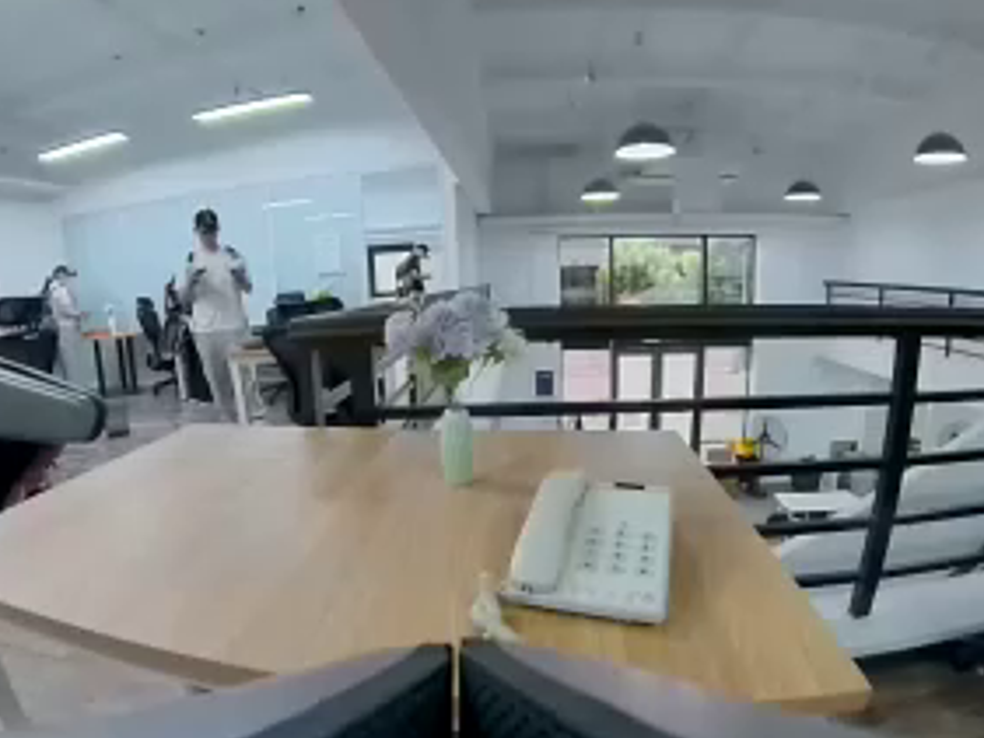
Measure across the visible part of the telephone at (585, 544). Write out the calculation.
Actual span ≈ 15.7 cm
Opposite edges: (522, 533), (667, 559)
Apparent span = √((667 − 522)² + (559 − 533)²) = 147 px
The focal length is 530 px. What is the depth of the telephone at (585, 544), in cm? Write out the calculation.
Distance from the camera = focal length × actual span / apparent span = 530 × 15.7 / 147 = 56.6 cm
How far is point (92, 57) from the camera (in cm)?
358.4
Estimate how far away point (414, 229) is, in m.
5.648
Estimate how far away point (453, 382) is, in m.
0.792
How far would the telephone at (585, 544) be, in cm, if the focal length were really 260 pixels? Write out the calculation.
Distance from the camera = focal length × actual span / apparent span = 260 × 15.7 / 147 = 27.8 cm
